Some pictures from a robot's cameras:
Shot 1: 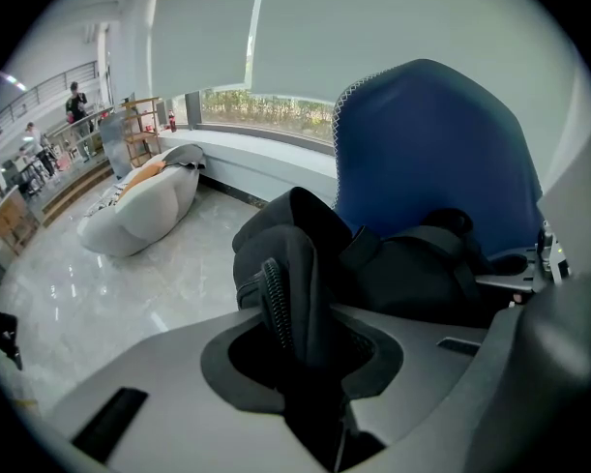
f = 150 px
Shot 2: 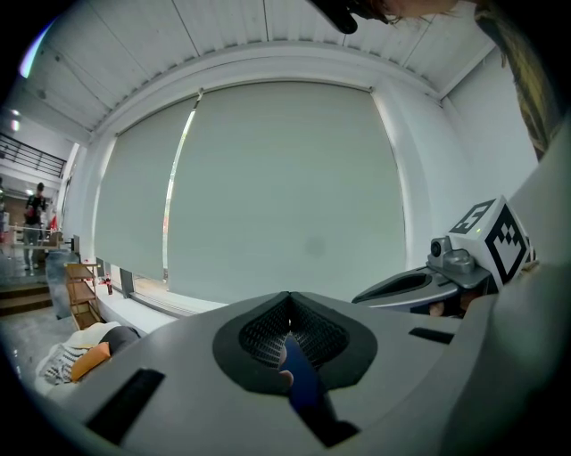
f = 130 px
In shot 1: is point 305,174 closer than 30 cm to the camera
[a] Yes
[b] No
[b] No
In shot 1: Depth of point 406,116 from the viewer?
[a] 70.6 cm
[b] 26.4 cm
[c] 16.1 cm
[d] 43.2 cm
[c] 16.1 cm
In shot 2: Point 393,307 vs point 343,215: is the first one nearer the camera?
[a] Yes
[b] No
[a] Yes
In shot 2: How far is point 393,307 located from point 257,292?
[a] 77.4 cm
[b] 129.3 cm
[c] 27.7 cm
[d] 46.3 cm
[a] 77.4 cm
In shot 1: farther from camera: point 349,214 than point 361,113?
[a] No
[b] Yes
[b] Yes
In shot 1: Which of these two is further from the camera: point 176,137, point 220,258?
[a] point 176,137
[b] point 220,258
[a] point 176,137
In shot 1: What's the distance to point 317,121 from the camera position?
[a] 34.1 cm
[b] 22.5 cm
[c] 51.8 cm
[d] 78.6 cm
[d] 78.6 cm
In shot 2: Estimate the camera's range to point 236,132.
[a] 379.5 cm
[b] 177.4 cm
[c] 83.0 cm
[c] 83.0 cm
